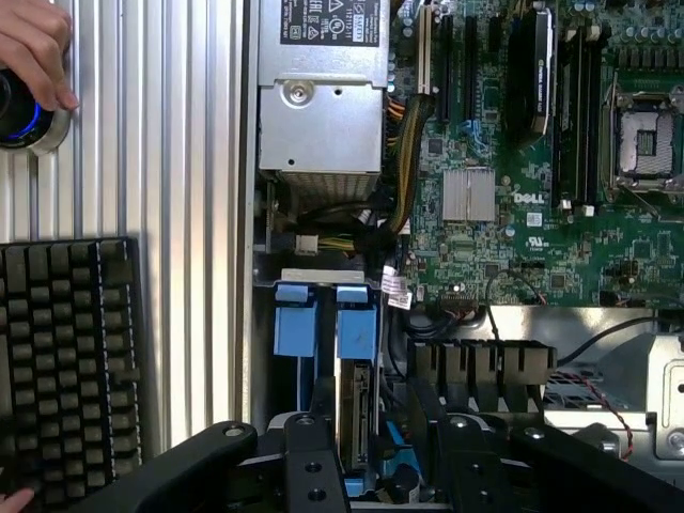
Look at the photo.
The surface at (626, 345) lies at roughly 30.8 centimetres from the camera.
From the lens, the surface at (230, 27) is about 38.3 centimetres away.
The z-distance from the camera to the surface at (379, 281) is 31.2 centimetres.
The scene depth at the surface at (302, 373) is 25.3 centimetres.
The vector from the surface at (379, 281) to the surface at (201, 139) has a length of 21.5 centimetres.
